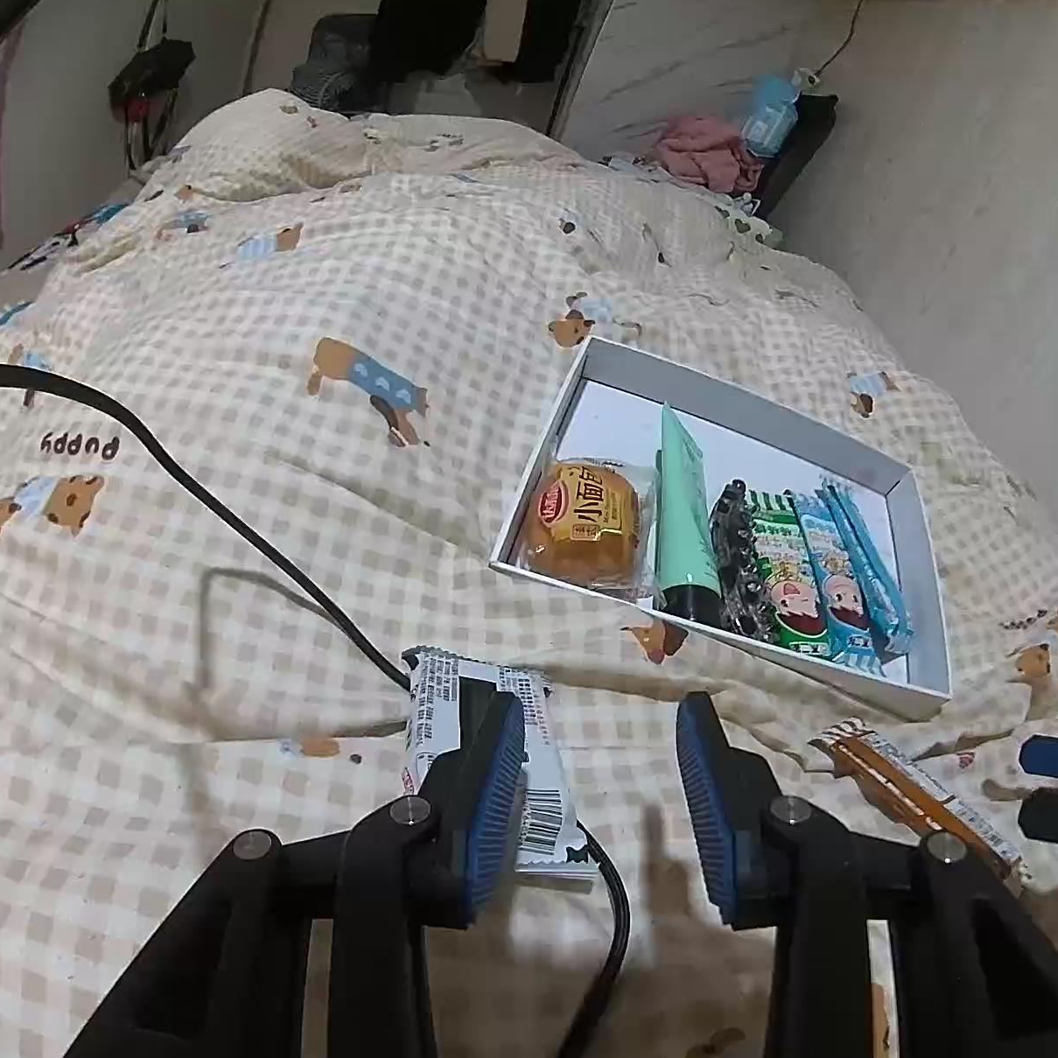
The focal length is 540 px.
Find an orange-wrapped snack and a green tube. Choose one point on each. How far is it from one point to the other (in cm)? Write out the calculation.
Orange-wrapped snack: at (579, 535), depth ≈ 24.5 cm
Green tube: at (687, 574), depth ≈ 25.8 cm
Offset across the image ≈ 5.5 cm
Depth offset = 25.8 − 24.5 = 1.3 cm
Total distance = √(offset across the image² + depth offset²) = √(5.5² + 1.3²) = 5.7 cm
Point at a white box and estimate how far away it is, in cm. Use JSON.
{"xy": [609, 401], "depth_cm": 35.6}
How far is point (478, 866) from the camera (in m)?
0.070
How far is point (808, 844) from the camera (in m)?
0.066
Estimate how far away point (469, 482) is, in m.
0.278
